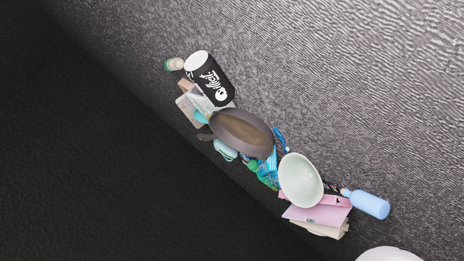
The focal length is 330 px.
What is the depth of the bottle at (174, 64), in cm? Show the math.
Edges: (164, 66), (184, 62)
Physical size ≈ 6.6 cm
Apparent size = √((184 - 164)² + (66 - 62)²) = 20 px
Depth = focal length × physical size / apparent size = 330 × 6.6 / 20 = 108.9 cm
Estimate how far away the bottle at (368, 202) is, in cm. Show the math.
Edges: (340, 190), (389, 212)
Physical size ≈ 13.7 cm
Apparent size = √((389 - 340)² + (212 - 190)²) = 54 px
Depth = focal length × physical size / apparent size = 330 × 13.7 / 54 = 83.7 cm
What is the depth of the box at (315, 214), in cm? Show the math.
Edges: (281, 216), (352, 206)
Physical size ≈ 22.7 cm
Apparent size = √((352 - 281)² + (216 - 206)²) = 72 px
Depth = focal length × physical size / apparent size = 330 × 22.7 / 72 = 104.0 cm
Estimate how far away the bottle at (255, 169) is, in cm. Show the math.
Edges: (251, 159), (274, 191)
Physical size ≈ 16.3 cm
Apparent size = √((274 - 251)² + (191 - 159)²) = 39 px
Depth = focal length × physical size / apparent size = 330 × 16.3 / 39 = 137.9 cm
